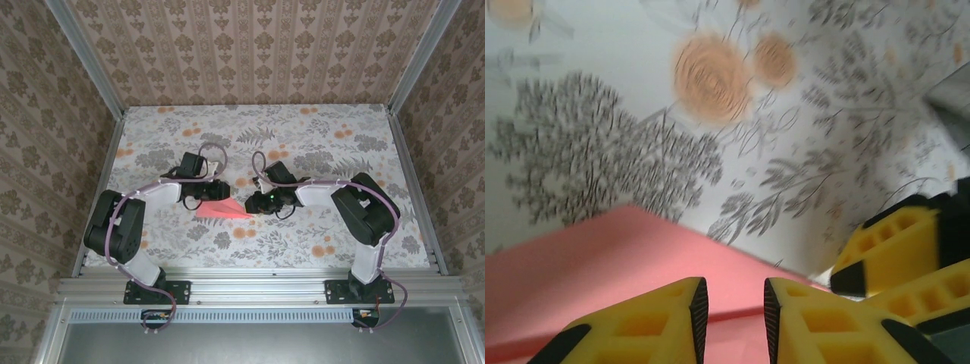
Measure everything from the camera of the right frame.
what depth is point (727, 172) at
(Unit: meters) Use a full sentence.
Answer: From the lens, point (727, 172) is about 0.142m away.
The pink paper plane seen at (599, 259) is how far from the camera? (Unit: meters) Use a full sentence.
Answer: The distance from the camera to the pink paper plane seen at (599, 259) comes out to 0.111m.
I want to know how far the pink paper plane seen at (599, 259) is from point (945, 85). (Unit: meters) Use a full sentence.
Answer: Measured in 3D, the distance from the pink paper plane seen at (599, 259) to point (945, 85) is 0.154m.
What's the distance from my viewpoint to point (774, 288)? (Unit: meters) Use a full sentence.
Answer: Point (774, 288) appears at a camera distance of 0.080m.
